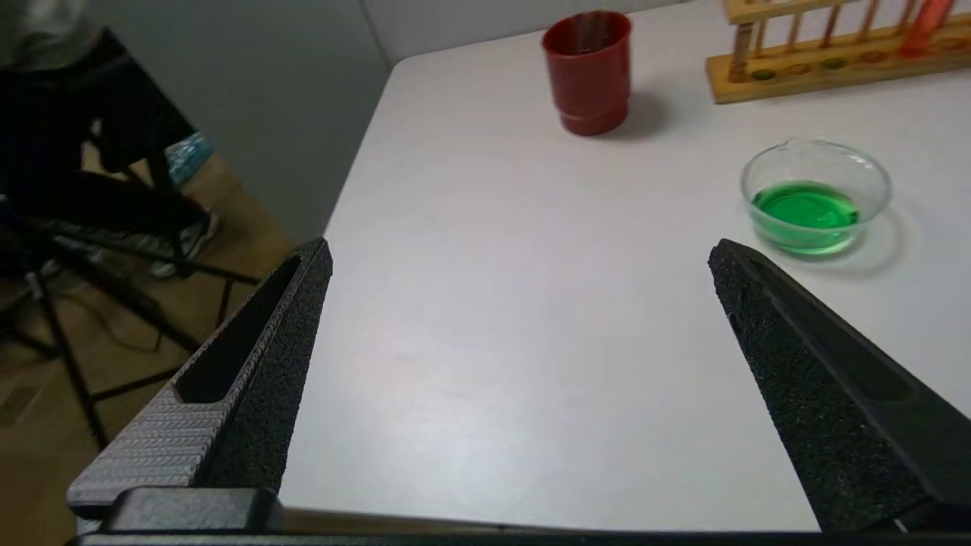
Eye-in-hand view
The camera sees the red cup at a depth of 42.0 cm.
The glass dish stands 3.6 cm high.
